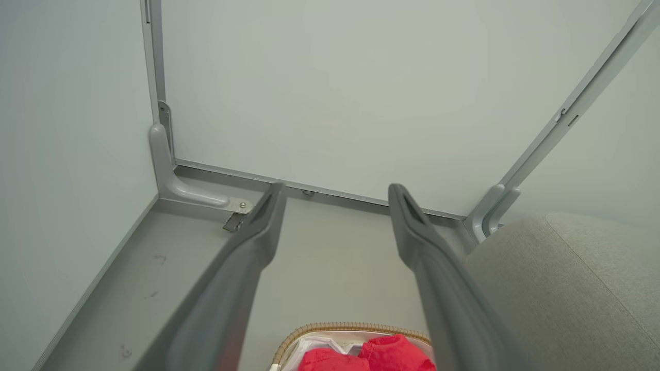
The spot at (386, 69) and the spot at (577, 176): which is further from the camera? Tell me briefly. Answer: The spot at (577, 176) is the farther one.
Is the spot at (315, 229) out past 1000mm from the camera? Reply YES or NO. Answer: NO
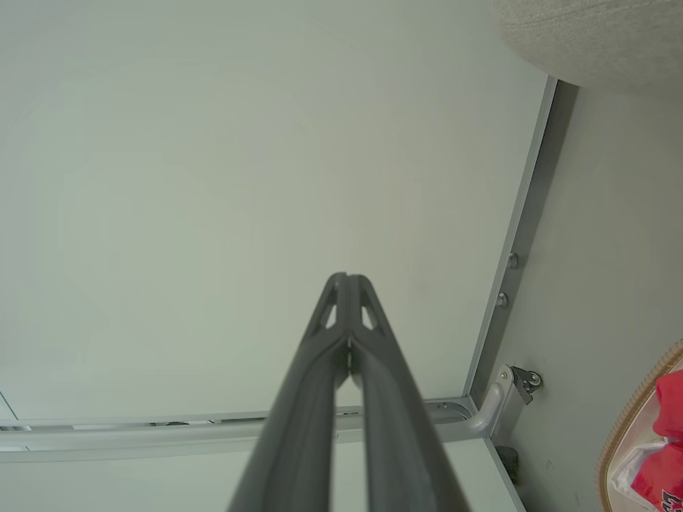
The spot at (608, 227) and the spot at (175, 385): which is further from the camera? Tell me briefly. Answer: The spot at (175, 385) is the farther one.
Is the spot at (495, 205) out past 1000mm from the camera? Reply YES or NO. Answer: NO
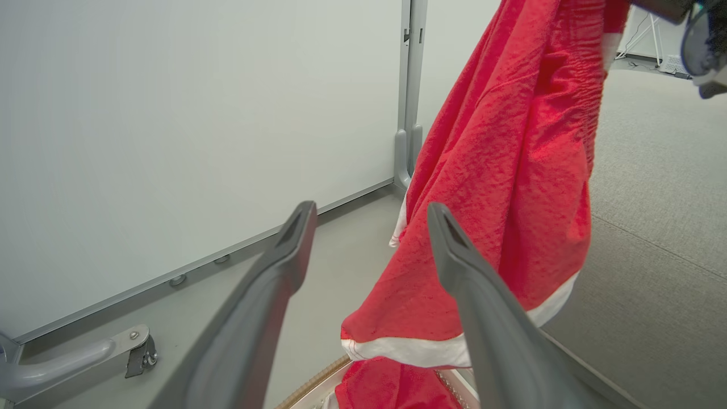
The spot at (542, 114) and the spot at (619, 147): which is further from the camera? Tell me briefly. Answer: The spot at (619, 147) is the farther one.
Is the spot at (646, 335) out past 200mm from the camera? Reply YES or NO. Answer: YES
